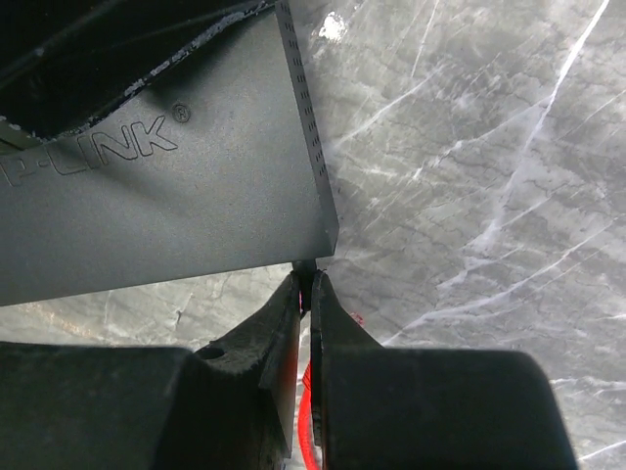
- what depth is pixel <123, 248> at
In cm, please. A rough figure will do. Leave out the unit.
= 13
- Assess if pixel <198, 233> is at a larger distance from the camera than pixel <425, 239>.
= no
- For this image, determine the depth of pixel <430, 321>. In cm, please. A rough figure will do. Leave out the unit.
= 16
